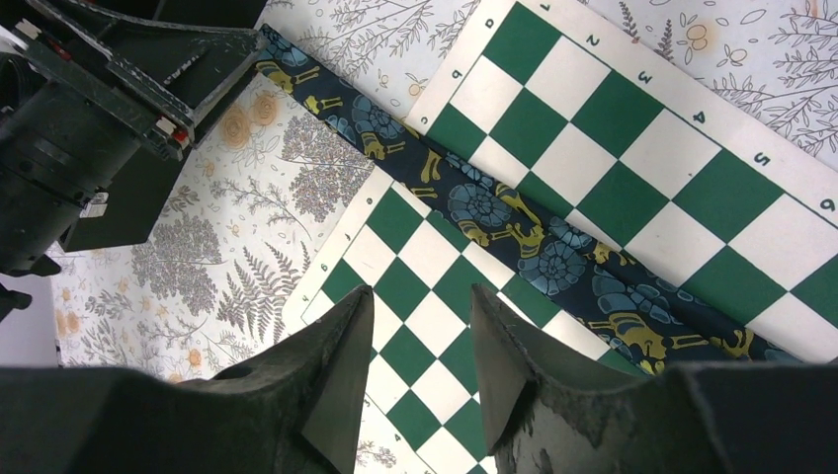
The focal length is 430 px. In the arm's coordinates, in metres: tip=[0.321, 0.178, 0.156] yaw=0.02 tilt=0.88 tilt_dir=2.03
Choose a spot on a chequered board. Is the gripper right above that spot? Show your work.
Chequered board: pixel (553, 103)
Where the gripper would land: (521, 250)
Error right in the image ≈ 0.016 m
Error up in the image ≈ 0.092 m
Image right, in the arm's axes = (cos(yaw), sin(yaw)) = (cos(0.02), sin(0.02)) = (1.000, 0.020)
Image up, in the arm's axes = (-sin(yaw), cos(yaw)) = (-0.020, 1.000)
Move = error right * image right + error up * image up = 0.016 * (1.000, 0.020) + 0.092 * (-0.020, 1.000) = (0.014, 0.092) m
Goal = tip + move = (0.321, 0.178) + (0.014, 0.092) = (0.335, 0.270) m
Length of the move = sqrt(0.014^2 + 0.092^2) = 0.093 m
Lined up (within 0.02 m)? 0.093 >= 0.02, so no
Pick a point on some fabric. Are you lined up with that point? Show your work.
Fabric: pixel (562, 261)
Where the gripper would land: (521, 250)
Error right in the image ≈ 0.025 m
Error up in the image ≈ -0.005 m
Image right, in the arm's axes = (cos(yaw), sin(yaw)) = (cos(0.02), sin(0.02)) = (1.000, 0.020)
Image up, in the arm's axes = (-sin(yaw), cos(yaw)) = (-0.020, 1.000)
Move = error right * image right + error up * image up = 0.025 * (1.000, 0.020) + (-0.005) * (-0.020, 1.000) = (0.025, -0.005) m
Goal = tip + move = (0.321, 0.178) + (0.025, -0.005) = (0.346, 0.173) m
Length of the move = sqrt(0.025^2 + (-0.005)^2) = 0.025 m
Lined up (within 0.02 m)? 0.025 >= 0.02, so no
